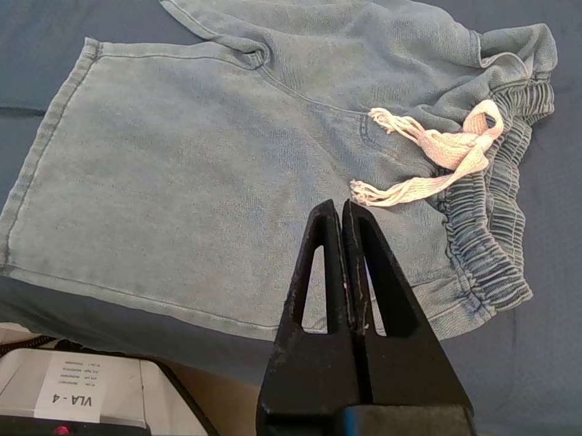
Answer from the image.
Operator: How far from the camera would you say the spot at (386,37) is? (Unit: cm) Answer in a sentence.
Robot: Relative to the camera, the spot at (386,37) sits at a depth of 40.3 centimetres.
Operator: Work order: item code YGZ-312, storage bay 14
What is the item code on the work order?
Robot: YGZ-312
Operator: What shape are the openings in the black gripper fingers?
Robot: Long, narrow triangles
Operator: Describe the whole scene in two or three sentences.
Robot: A pair of light blue denim shorts with an elastic waistband and a pale drawstring lies on a dark blue surface. A black two-fingered gripper reaches in from the bottom of the photo. At the lower left is part of a pale device with a printed label.
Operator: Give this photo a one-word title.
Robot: Shorts
